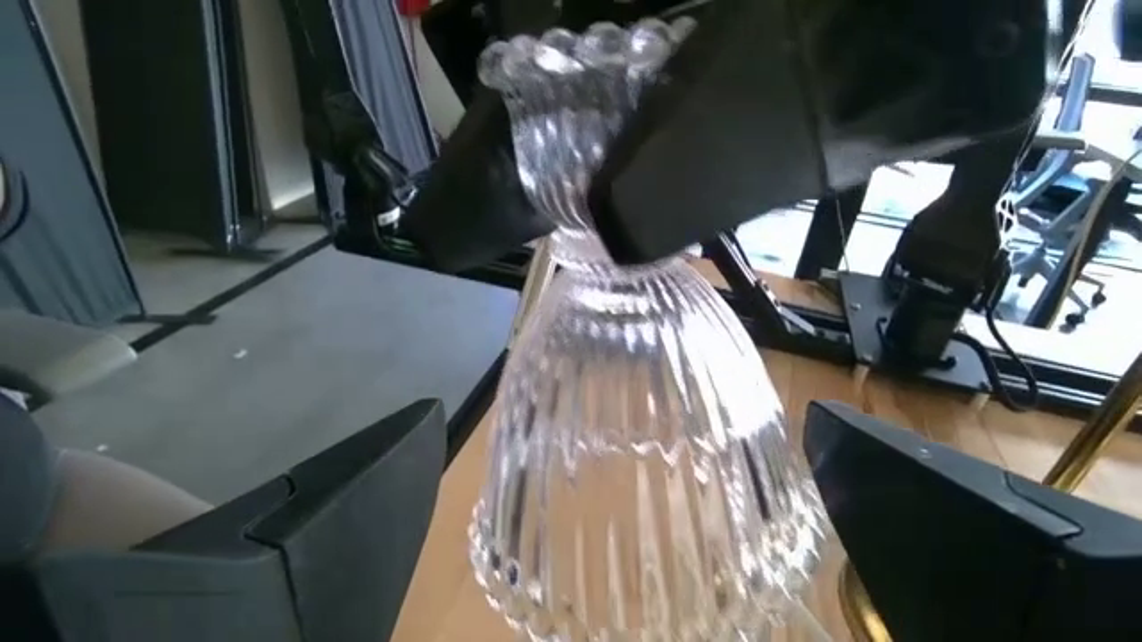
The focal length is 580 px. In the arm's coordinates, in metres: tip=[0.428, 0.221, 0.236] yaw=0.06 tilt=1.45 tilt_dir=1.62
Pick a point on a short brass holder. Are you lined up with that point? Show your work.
Short brass holder: at (1112, 416)
Going straight down, the gripper lands at: (638, 418)
Gap right in the picture ≈ 0.119 m
Gap up in the picture ≈ 0.024 m
Picture right, in the arm's axes = (cos(yaw), sin(yaw)) = (cos(0.06), sin(0.06)) = (0.998, 0.060)
Picture up, in the arm's axes = (-sin(yaw), cos(yaw)) = (-0.060, 0.998)
Move = gap right × picture right + gap up × picture up = 0.119 × (0.998, 0.060) + 0.024 × (-0.060, 0.998) = (0.117, 0.031) m
Goal = tip + move = (0.428, 0.221) + (0.117, 0.031) = (0.545, 0.252) m
Distance to move = √(0.117² + 0.031²) = 0.121 m
Lined up (within 0.02 m)? 0.121 ≥ 0.02, so no
